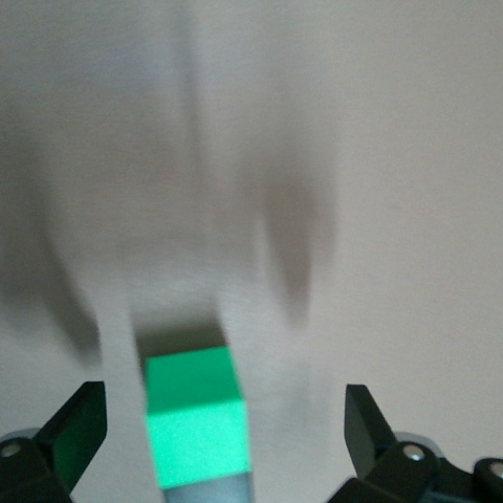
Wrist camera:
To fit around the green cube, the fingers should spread 3 centimetres.
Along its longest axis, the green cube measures 5 centimetres.
